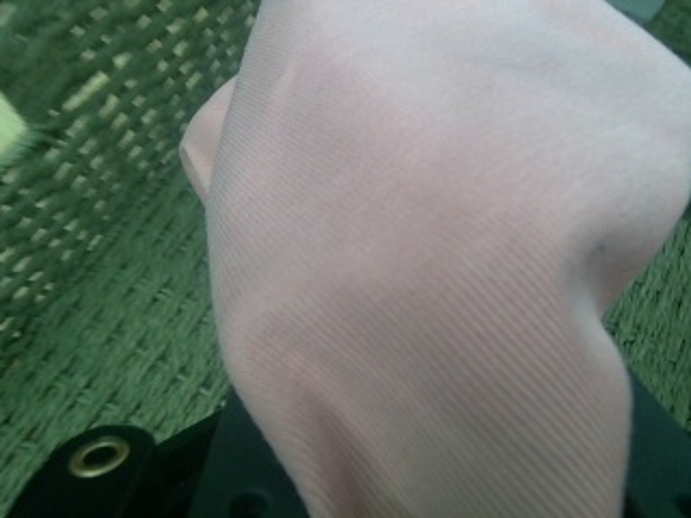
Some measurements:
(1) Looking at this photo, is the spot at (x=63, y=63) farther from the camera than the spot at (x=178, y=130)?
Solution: Nope.
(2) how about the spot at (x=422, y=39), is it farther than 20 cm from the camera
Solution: Nope.
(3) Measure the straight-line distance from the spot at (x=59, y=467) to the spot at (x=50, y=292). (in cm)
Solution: 15.8
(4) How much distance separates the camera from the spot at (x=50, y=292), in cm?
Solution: 19.8
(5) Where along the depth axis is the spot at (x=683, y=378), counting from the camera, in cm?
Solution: 18.2
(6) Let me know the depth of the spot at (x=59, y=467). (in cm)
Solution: 6.4
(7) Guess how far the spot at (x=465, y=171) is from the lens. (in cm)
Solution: 6.2
